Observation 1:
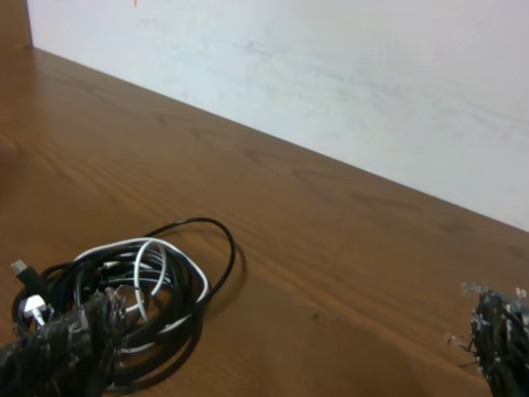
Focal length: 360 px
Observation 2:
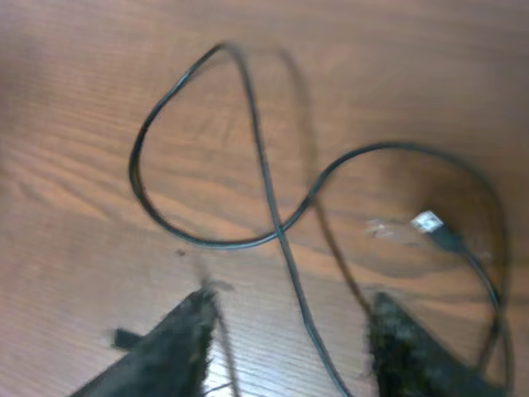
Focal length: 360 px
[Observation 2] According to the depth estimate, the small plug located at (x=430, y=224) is 24.9 centimetres from the camera.
